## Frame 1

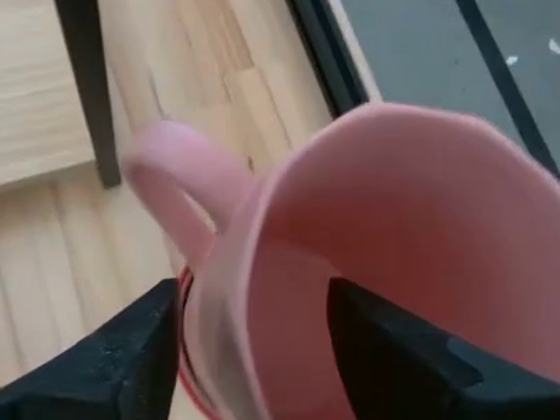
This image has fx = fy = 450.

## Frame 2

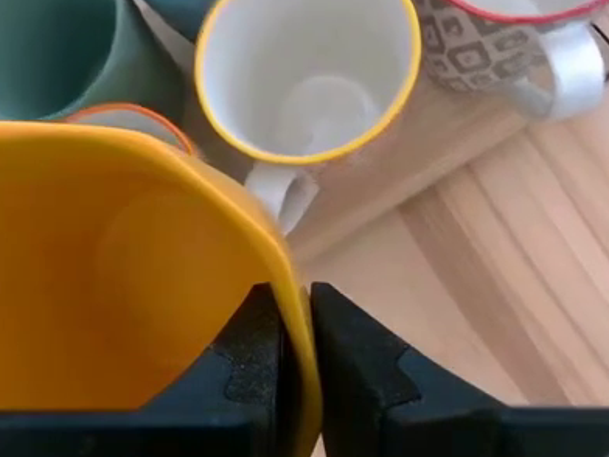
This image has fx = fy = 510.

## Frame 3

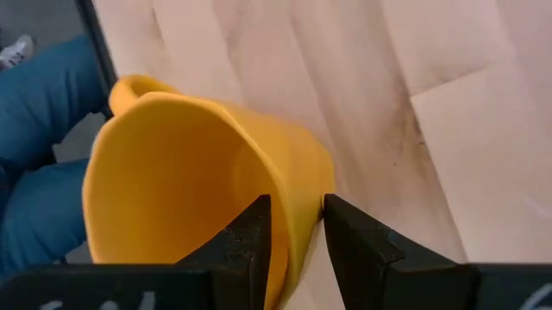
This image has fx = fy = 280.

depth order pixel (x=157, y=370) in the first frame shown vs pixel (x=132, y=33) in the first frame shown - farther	Pixel (x=132, y=33) in the first frame shown
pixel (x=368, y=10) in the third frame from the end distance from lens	1.457 metres
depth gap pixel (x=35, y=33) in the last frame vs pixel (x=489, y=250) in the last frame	1.371 metres
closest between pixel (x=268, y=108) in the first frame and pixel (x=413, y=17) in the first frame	Pixel (x=268, y=108) in the first frame
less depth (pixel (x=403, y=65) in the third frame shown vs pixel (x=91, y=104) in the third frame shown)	Pixel (x=403, y=65) in the third frame shown
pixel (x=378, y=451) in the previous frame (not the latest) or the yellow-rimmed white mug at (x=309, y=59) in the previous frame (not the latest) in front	Pixel (x=378, y=451) in the previous frame (not the latest)
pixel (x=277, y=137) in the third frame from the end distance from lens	0.302 metres
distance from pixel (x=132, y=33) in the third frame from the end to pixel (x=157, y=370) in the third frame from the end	0.270 metres
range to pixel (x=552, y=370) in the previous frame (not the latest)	0.309 metres
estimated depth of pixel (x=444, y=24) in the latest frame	0.139 metres
